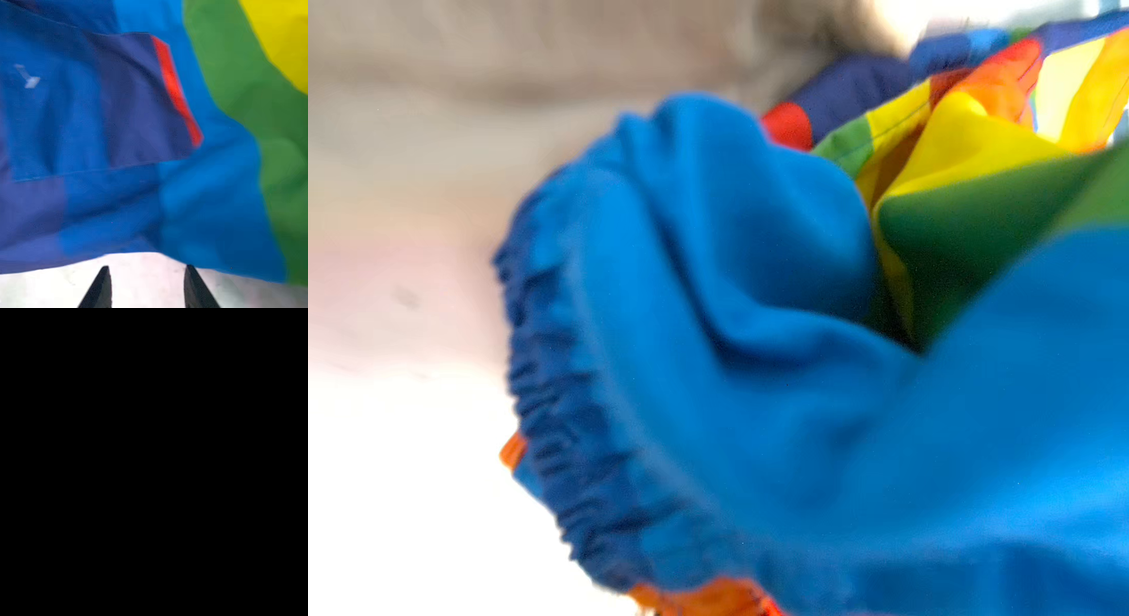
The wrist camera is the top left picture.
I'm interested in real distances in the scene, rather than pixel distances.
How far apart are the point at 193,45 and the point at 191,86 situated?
0.04 m

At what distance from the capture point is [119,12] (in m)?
0.17

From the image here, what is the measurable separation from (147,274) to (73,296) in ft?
0.22

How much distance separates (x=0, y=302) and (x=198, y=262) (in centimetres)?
18.0

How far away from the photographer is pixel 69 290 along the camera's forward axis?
170mm

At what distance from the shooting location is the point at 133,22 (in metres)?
0.17

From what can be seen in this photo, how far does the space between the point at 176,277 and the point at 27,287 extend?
13.6 centimetres

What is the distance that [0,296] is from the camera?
0.17 meters

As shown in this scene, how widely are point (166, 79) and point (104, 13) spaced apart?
7.7 cm

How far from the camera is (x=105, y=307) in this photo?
77mm

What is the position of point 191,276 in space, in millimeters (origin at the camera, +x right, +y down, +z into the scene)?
(15, 47, 82)

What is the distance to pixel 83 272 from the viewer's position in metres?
0.17

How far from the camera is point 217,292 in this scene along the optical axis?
0.17 m

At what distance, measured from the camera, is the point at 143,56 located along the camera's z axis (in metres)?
0.16

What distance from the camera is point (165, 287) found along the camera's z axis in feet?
0.55

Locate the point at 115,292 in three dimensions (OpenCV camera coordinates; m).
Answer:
(-0.034, 0.112, 0.168)

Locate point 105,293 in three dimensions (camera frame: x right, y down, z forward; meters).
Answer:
(-0.019, 0.051, 0.076)

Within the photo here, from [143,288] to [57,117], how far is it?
0.478 feet
